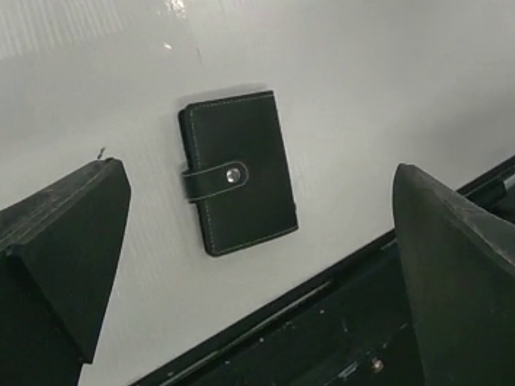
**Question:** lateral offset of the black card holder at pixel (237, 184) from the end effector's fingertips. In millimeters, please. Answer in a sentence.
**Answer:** The left/right displacement of the black card holder relative to the tool tip is 23 millimeters to the left.

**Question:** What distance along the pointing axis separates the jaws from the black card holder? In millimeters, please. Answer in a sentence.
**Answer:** Only counting the approach direction, the black card holder is forward of the fingertip plane by 126 millimeters.

